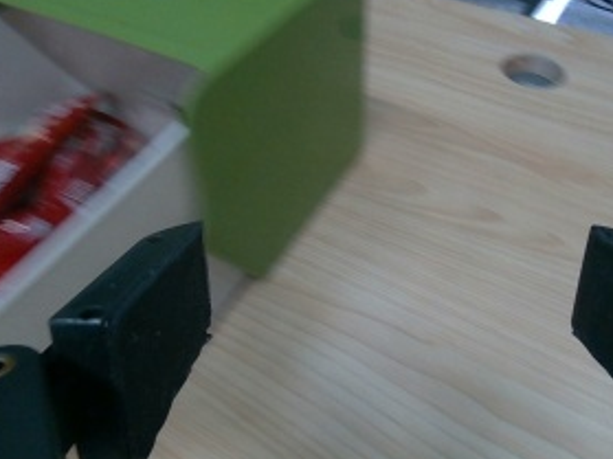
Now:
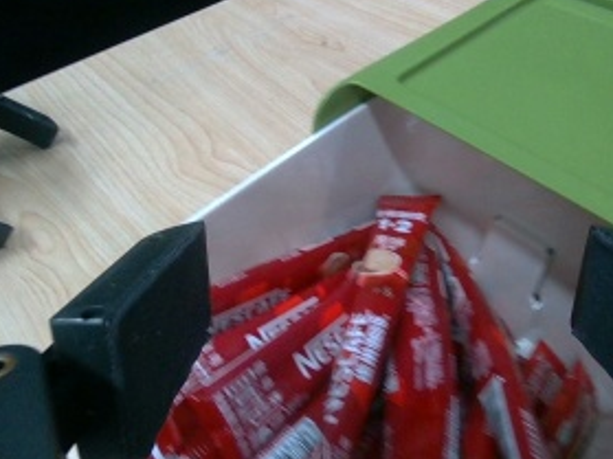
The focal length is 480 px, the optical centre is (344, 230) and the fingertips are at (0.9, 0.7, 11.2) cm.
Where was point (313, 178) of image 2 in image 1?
out of view
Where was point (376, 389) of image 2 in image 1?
[6, 205]
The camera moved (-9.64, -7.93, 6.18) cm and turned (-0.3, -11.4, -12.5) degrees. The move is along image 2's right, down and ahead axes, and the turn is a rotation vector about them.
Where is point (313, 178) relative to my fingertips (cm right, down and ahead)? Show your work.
Match in image 1: out of view, so can't triangulate
Depth ≈ 17.9 cm
Right of the camera = (x − centre x) × depth ÷ focal length = (313 − 344) × 17.9 ÷ 480 = -1.2 cm
Down from the camera = (y − centre y) × depth ÷ focal length = (178 − 230) × 17.9 ÷ 480 = -1.9 cm
Offset = (right, down, depth) − fingertips = (-1.2, -1.9, 17.9) − (0.9, 0.7, 11.2) = (-2.1, -2.6, 6.7) cm
Between the fingers? no
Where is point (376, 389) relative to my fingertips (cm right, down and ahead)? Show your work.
Match in image 1: (6, 205)
Lens distortion: small
Without the rotation = (6, 205) rotated by (0.3, 11.4, 12.5) degrees = (144, 150)
Parallax in y = 150 − 389 = -239 px
Pixels from centre = 150 − 230 = -80 px
Depth = (focal length × move down − pixels from centre × move ahead) ÷ parallax = (480 × (-7.93) − (-80) × 6.18) ÷ (-239) = (-3806.4 − (-494.4)) ÷ (-239) = -3312 ÷ (-239) = 13.9 cm
Right of the camera = (x − centre x) × depth ÷ focal length = (376 − 344) × 13.9 ÷ 480 = 0.9 cm
Down from the camera = (y − centre y) × depth ÷ focal length = (389 − 230) × 13.9 ÷ 480 = 4.6 cm
Offset = (right, down, depth) − fingertips = (0.9, 4.6, 13.9) − (0.9, 0.7, 11.2) = (0.0, 3.9, 2.7) cm
Between the fingers? no
